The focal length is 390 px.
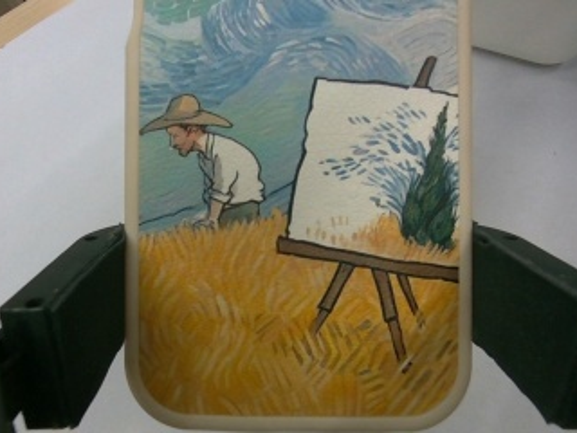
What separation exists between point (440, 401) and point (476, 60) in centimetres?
25.7

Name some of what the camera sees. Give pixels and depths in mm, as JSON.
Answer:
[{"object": "case", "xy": [298, 208], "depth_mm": 81}]

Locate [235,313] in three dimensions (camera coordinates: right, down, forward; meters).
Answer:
(-0.011, 0.020, 0.079)

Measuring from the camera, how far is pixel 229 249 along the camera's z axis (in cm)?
8.0

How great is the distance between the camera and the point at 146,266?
7.9 centimetres

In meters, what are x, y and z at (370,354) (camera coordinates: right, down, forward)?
(0.017, 0.028, 0.081)

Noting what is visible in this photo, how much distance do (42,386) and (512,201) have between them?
0.220 m

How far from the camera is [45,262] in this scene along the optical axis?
204mm

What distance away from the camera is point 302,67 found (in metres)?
0.081

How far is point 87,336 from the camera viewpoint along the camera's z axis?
0.065 meters

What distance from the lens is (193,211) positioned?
7.9 centimetres

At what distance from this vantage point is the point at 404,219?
0.270ft

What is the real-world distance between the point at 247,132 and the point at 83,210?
0.595 feet

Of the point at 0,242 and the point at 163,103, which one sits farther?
the point at 0,242

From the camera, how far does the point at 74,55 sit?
1.006ft

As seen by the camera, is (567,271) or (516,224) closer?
(567,271)

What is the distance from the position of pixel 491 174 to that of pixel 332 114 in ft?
0.565
